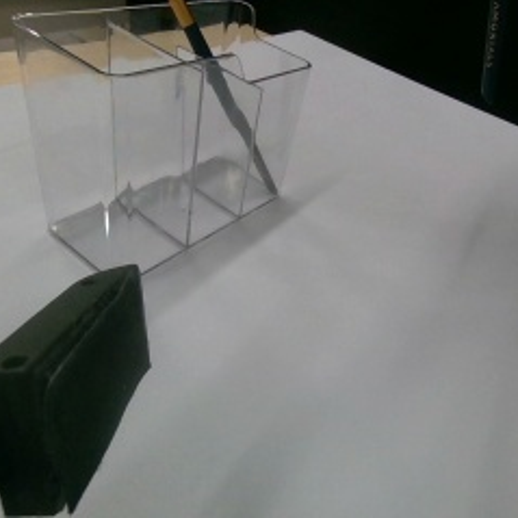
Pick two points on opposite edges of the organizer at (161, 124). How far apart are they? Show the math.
True size ≈ 13.1 cm
Edges: (34, 145), (295, 125)
Size in the image = √((295 - 34)² + (145 - 125)²) = 262 px
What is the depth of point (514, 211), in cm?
35.6
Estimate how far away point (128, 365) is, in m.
0.081
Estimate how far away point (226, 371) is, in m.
0.198
